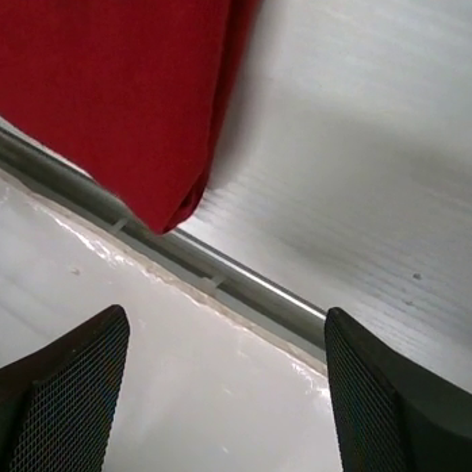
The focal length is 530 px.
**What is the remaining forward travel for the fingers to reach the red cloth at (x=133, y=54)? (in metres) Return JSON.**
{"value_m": 0.053}

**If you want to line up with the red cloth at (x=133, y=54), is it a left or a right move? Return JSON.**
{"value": "left"}

